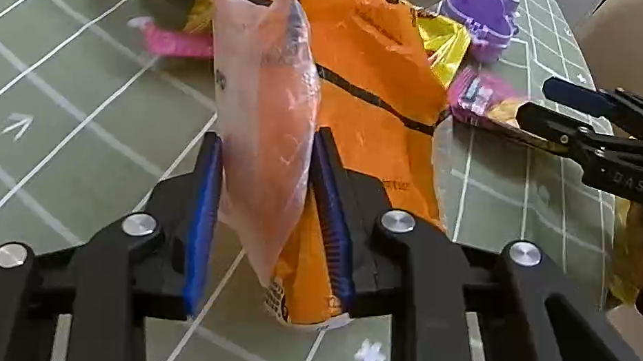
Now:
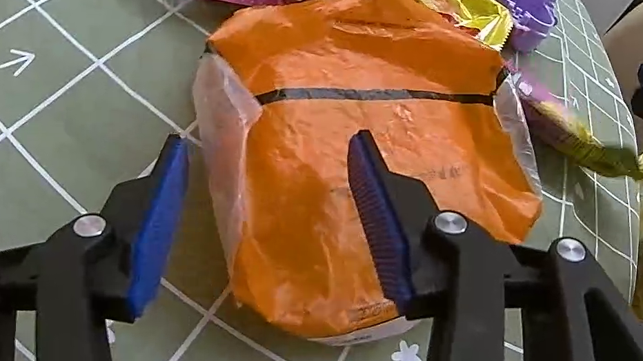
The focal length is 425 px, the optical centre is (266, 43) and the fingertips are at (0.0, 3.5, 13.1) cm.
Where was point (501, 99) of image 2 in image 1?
[439, 133]
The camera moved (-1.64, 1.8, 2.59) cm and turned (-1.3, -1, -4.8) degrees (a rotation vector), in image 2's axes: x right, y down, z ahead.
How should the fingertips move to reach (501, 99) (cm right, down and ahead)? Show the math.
Same point in image 1: (439, 133)
Lens distortion: too large to triangulate
Estimated depth: about 16.6 cm
Right of the camera: about 10.4 cm
Down from the camera: about 2.5 cm
Offset = (right, down, depth) - fingertips = (10.4, 2.5, 16.6) - (0.0, 3.5, 13.1) = (10.4, -1.0, 3.5) cm
If I closed now, would that point be between the fingertips? no
